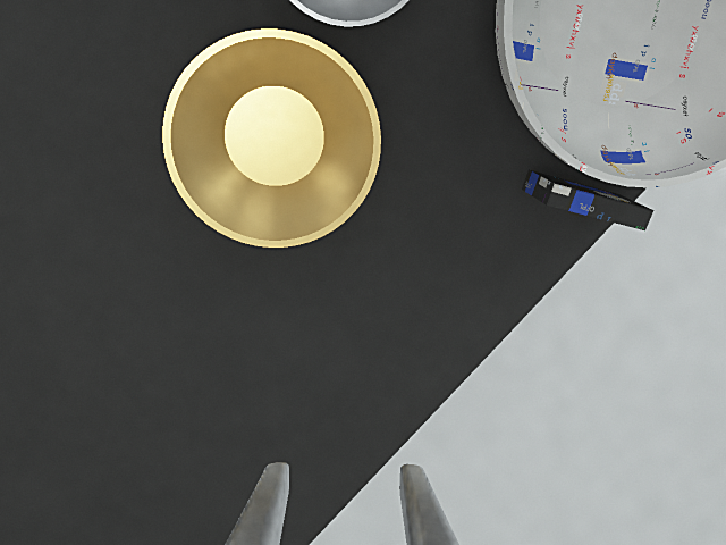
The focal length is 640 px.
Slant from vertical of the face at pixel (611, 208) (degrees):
90°
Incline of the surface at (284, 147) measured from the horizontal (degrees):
0°
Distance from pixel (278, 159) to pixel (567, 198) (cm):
19.1 cm
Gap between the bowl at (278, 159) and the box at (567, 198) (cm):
11.2 cm
